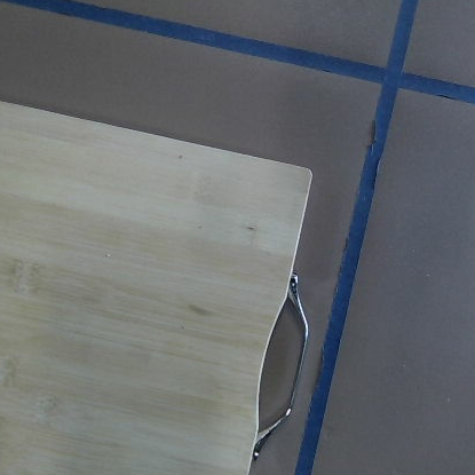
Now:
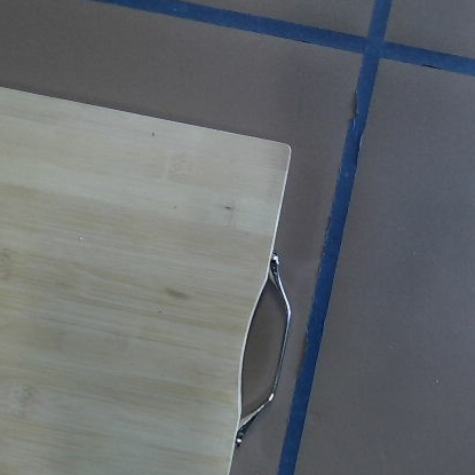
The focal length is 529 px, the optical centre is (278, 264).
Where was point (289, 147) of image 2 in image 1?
[309, 171]
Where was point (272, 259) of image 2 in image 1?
[292, 278]
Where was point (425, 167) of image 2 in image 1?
[439, 193]
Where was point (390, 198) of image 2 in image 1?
[406, 222]
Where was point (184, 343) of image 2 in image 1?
[205, 358]
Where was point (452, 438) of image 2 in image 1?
[463, 456]
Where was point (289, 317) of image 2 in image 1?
[306, 335]
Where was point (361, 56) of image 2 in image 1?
[379, 86]
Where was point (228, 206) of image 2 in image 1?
[251, 227]
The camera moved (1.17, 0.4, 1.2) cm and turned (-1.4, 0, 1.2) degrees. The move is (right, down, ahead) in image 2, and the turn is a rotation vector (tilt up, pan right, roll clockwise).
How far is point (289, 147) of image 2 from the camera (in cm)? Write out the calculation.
In image 1: (309, 171)
Lens distortion: small
Without the rotation = (309, 171) rotated by (1.4, 0, -1.2) degrees = (307, 157)
Disparity in x = 307 - 289 = 18 px
Pixels from centre = 307 - 278 = 29 px
Depth = (focal length × move right - pixels from centre × move ahead) / disparity = (529 × 1.17 - 29 × 1.2) / 18 = (618.93 - 34.8) / 18 = 584.13 / 18 = 32.5 cm
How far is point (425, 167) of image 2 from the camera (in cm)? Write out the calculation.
In image 1: (439, 193)
Lens distortion: small
Without the rotation = (439, 193) rotated by (1.4, 0, -1.2) degrees = (438, 176)
Disparity in x = 438 - 425 = 13 px
Pixels from centre = 438 - 278 = 160 px
Depth = (focal length × move right - pixels from centre × move ahead) / disparity = (529 × 1.17 - 160 × 1.2) / 13 = (618.93 - 192) / 13 = 426.93 / 13 = 32.8 cm
